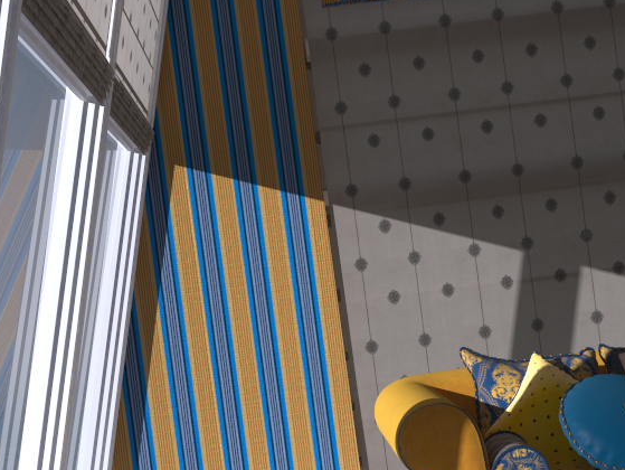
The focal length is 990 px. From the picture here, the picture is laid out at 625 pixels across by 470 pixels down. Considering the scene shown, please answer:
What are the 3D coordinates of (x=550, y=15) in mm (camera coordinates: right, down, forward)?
(1376, -1266, 5820)

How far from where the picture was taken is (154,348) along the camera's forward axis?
18.2 ft

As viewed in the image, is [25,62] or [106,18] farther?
[25,62]

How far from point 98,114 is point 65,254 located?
591mm

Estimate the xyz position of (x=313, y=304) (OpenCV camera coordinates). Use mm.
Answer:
(6, 398, 5619)

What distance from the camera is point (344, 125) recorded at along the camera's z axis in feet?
18.8

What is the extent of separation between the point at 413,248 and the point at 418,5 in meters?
1.40

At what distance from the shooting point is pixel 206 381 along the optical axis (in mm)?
5563

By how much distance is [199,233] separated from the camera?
5.62 meters

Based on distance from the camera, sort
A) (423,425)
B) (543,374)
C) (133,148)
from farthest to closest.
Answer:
(133,148) > (543,374) > (423,425)

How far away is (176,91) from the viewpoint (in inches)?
223

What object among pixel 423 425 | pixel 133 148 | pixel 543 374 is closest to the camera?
pixel 423 425

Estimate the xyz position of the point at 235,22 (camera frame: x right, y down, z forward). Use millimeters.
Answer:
(-438, -1197, 5699)

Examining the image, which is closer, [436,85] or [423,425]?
[423,425]

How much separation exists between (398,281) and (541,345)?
91 cm

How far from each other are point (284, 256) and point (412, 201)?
0.80 meters

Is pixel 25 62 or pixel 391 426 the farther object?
pixel 25 62

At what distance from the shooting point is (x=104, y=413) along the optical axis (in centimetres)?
542

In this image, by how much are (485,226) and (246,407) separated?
1719 millimetres

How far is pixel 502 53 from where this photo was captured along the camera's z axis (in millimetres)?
5794

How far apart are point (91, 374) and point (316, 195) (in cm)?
704

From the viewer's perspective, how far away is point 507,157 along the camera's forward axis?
5.76m

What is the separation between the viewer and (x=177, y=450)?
18.2 feet
